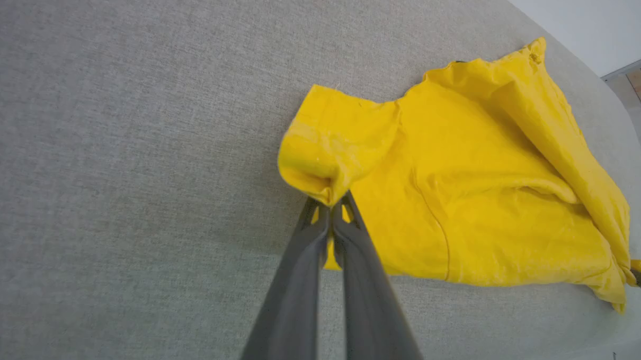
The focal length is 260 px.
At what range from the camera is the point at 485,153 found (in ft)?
0.731

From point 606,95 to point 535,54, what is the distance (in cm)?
30.7

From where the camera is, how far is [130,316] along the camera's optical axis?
0.406 ft

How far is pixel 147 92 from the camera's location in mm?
135

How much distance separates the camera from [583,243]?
9.54 inches

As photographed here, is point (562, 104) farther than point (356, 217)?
Yes

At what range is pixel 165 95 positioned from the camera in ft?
0.454

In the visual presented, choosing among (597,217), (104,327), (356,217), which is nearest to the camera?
(356,217)

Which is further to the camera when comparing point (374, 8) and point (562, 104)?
point (562, 104)

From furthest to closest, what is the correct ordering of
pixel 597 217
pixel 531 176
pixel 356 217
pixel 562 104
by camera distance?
pixel 562 104 → pixel 597 217 → pixel 531 176 → pixel 356 217

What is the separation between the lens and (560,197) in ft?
0.814

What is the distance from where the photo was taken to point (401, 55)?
0.214m

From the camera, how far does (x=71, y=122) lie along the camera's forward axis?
0.121 metres

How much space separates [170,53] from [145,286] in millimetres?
126

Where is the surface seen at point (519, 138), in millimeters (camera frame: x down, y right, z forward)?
(-40, 195, 245)

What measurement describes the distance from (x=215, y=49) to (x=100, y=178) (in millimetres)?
95

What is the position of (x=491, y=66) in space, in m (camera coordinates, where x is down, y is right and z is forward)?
(-0.094, 0.142, 0.207)

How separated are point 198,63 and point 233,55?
2.2 centimetres

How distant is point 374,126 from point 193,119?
0.115 meters

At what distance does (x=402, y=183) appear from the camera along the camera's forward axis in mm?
182

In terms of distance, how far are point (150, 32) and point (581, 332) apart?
0.485 metres

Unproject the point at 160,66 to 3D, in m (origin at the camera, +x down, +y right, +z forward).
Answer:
(-0.064, -0.089, 0.140)

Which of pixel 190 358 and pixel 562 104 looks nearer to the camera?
pixel 190 358
